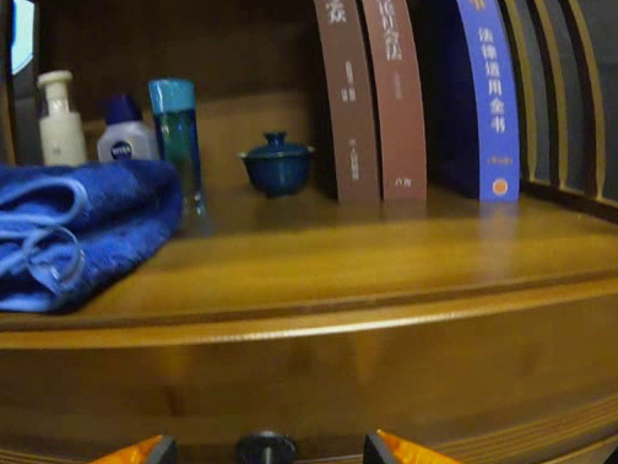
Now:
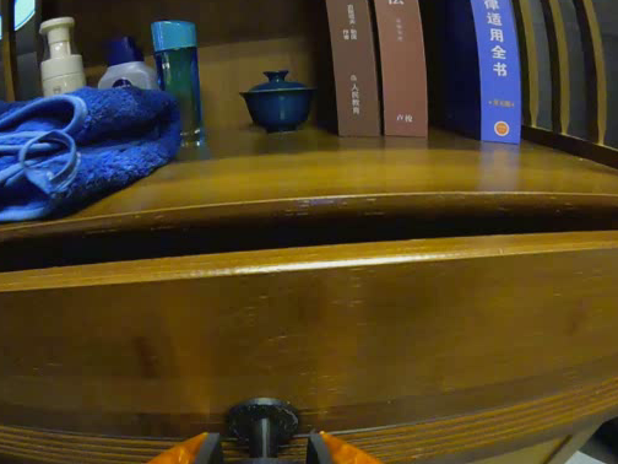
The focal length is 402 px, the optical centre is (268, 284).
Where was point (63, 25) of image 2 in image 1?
[60, 80]
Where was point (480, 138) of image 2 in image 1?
[478, 198]
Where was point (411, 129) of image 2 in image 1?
[410, 193]
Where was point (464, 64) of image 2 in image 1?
[462, 118]
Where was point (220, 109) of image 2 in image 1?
[219, 167]
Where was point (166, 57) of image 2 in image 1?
[164, 119]
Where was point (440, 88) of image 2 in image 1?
[438, 142]
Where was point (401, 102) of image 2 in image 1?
[400, 165]
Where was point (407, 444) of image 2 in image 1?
out of view
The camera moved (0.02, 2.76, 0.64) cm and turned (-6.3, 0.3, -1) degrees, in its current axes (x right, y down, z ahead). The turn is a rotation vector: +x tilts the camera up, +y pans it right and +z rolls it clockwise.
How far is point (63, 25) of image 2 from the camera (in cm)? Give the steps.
In image 1: (60, 80)
Lens distortion: too large to triangulate
Estimated depth ≈ 26.9 cm
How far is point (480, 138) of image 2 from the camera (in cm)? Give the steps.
In image 1: (478, 198)
Lens distortion: too large to triangulate
Estimated depth ≈ 28.7 cm
